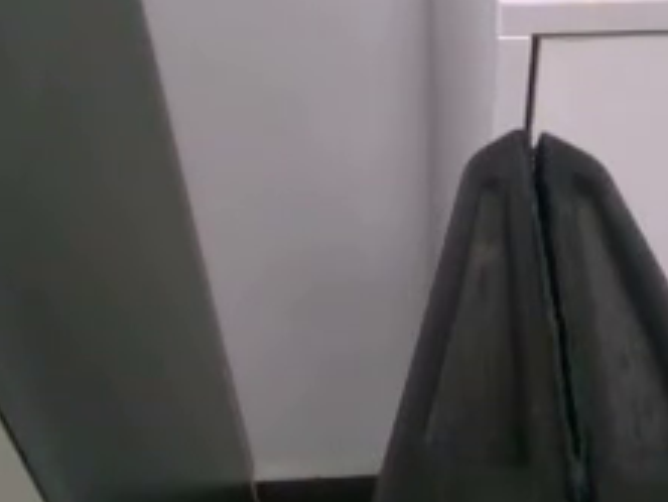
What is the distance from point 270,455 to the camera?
869 millimetres

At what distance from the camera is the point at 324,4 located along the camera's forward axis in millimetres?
554

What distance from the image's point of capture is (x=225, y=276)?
707mm

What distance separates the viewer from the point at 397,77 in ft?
1.923

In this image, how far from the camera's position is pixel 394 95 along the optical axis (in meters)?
0.595

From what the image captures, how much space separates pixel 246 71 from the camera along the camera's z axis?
1.924 feet

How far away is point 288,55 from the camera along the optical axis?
1.899 feet

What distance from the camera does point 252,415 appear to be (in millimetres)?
828
